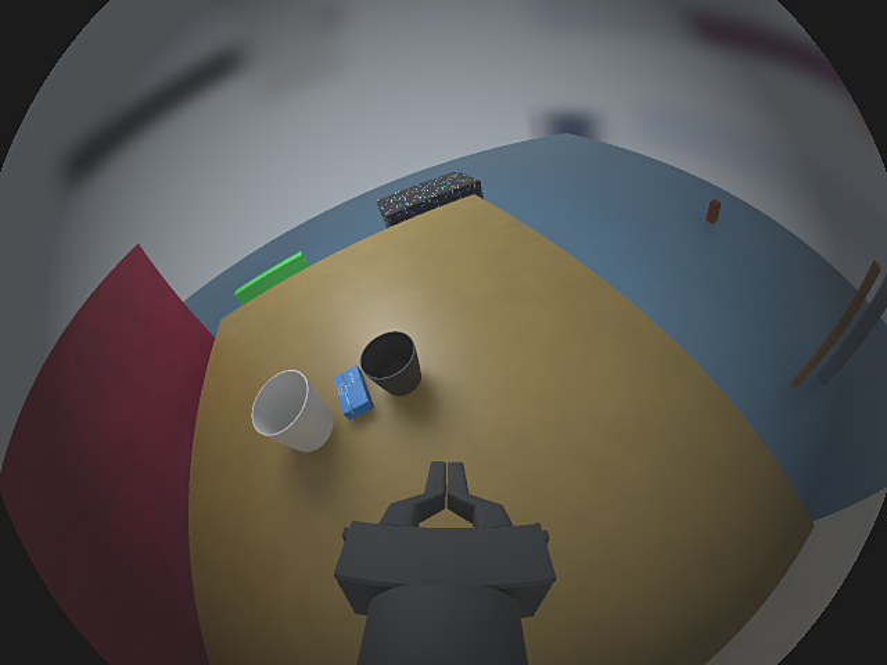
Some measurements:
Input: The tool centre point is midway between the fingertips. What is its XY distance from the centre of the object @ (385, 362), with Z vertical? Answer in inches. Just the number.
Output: 8.8
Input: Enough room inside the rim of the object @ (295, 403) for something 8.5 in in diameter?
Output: No.
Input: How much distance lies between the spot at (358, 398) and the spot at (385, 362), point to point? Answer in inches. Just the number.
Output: 2.8
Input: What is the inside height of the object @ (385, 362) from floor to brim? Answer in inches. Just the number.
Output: 2.2
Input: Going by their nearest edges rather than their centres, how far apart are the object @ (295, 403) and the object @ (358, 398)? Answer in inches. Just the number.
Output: 0.9
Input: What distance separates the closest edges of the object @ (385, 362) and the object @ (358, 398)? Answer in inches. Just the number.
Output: 0.9
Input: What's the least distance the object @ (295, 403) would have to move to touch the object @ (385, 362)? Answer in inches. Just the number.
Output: 3.0
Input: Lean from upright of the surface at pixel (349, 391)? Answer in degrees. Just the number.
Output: 90
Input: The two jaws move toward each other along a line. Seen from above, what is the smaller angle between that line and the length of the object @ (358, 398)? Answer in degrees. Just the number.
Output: 63
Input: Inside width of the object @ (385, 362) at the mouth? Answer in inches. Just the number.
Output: 3.1
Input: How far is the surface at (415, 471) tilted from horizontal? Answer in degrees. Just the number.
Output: 0
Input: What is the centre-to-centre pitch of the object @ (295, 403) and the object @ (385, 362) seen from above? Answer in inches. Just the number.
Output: 6.6
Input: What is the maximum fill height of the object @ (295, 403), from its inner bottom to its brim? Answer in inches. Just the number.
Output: 3.2
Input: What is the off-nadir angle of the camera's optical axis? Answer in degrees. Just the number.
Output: 44
